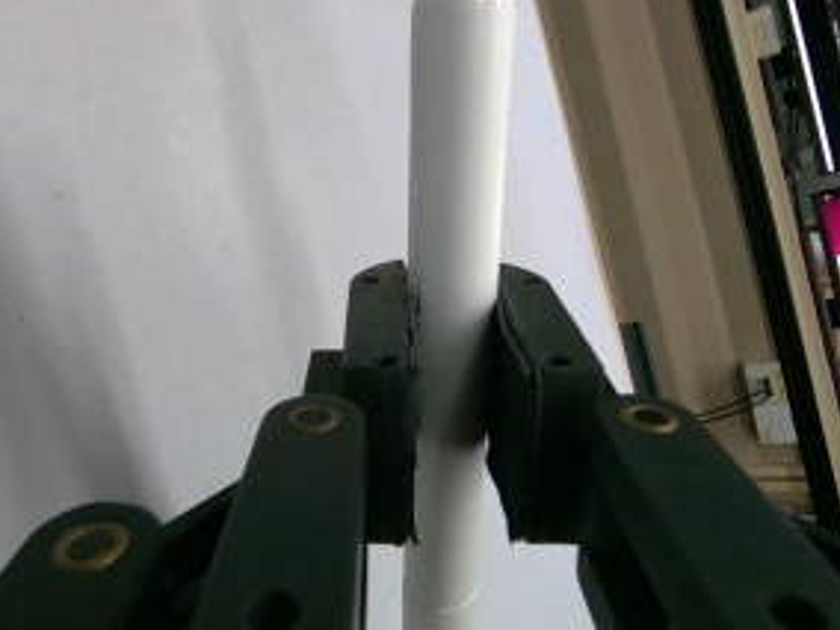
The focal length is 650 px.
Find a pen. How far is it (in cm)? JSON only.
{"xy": [459, 217], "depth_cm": 8.1}
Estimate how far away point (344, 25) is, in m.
0.23
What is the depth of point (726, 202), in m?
1.33
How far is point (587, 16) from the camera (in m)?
1.40
